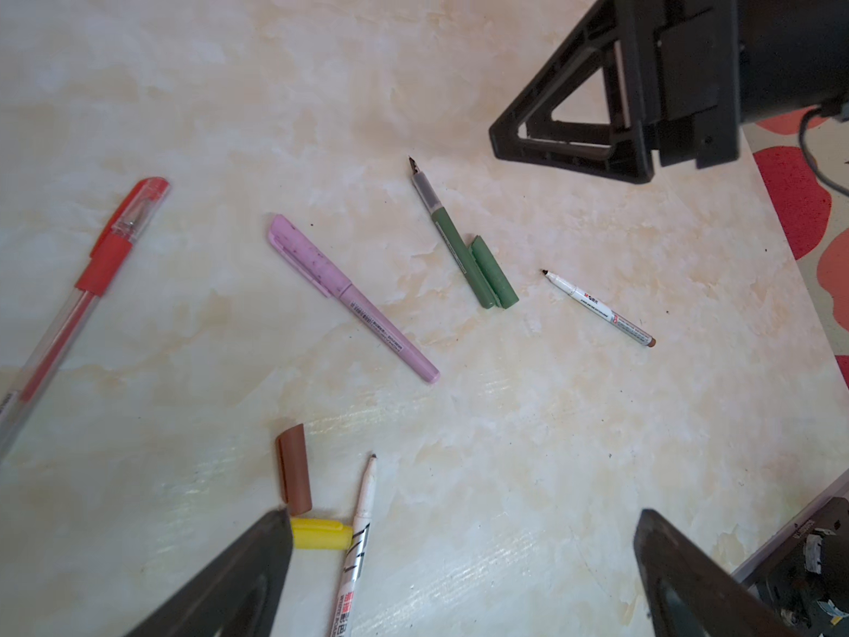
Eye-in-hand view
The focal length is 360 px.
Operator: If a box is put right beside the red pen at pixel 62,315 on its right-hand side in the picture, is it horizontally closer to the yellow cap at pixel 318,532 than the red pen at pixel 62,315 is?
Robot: Yes.
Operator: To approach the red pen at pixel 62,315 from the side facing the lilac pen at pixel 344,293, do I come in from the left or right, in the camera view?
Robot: Right.
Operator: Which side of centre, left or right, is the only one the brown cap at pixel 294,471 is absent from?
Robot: Right.
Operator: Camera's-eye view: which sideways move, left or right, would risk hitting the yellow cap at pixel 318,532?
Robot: Left.
